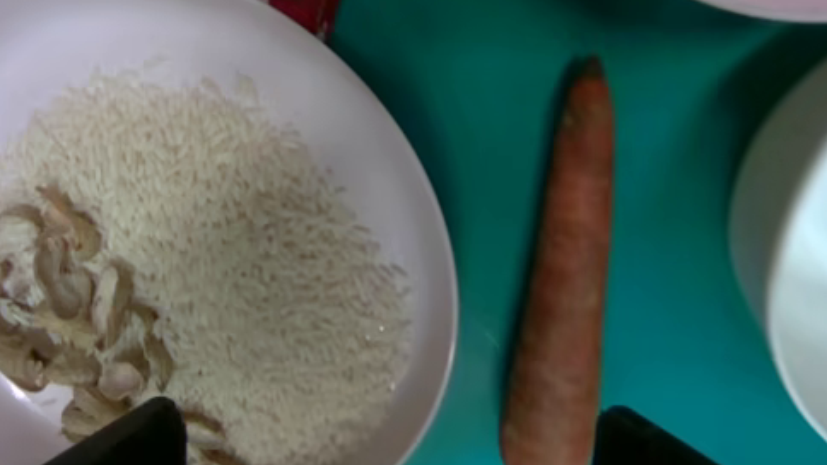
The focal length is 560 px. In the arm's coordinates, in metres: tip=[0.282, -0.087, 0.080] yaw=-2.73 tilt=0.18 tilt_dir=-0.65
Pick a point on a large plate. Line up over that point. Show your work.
Large plate: at (60, 16)
Spot straight below the gripper: (410, 272)
Error right in the picture ≈ -0.096 m
Error up in the picture ≈ 0.071 m
Picture right, in the arm's axes = (cos(yaw), sin(yaw)) = (cos(-2.73), sin(-2.73)) = (-0.916, -0.400)
Picture up, in the arm's axes = (-sin(yaw), cos(yaw)) = (0.400, -0.916)
Move = error right × picture right + error up × picture up = -0.096 × (-0.916, -0.400) + 0.071 × (0.400, -0.916) = (0.116, -0.027) m
Goal = tip + move = (0.282, -0.087) + (0.116, -0.027) = (0.398, -0.114) m
Length of the move = √(0.116² + (-0.027)²) = 0.119 m
Lined up before moving (within 0.02 m)? 0.119 ≥ 0.02, so no
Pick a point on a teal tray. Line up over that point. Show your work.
Teal tray: at (486, 0)
Spot straight below the gripper: (410, 272)
Error right in the picture ≈ 0.018 m
Error up in the picture ≈ 0.076 m
Picture right, in the arm's axes = (cos(yaw), sin(yaw)) = (cos(-2.73), sin(-2.73)) = (-0.916, -0.400)
Picture up, in the arm's axes = (-sin(yaw), cos(yaw)) = (0.400, -0.916)
Move = error right × picture right + error up × picture up = 0.018 × (-0.916, -0.400) + 0.076 × (0.400, -0.916) = (0.014, -0.077) m
Goal = tip + move = (0.282, -0.087) + (0.014, -0.077) = (0.296, -0.164) m
Length of the move = √(0.014² + (-0.077)²) = 0.078 m
Lined up before moving (within 0.02 m)? 0.078 ≥ 0.02, so no
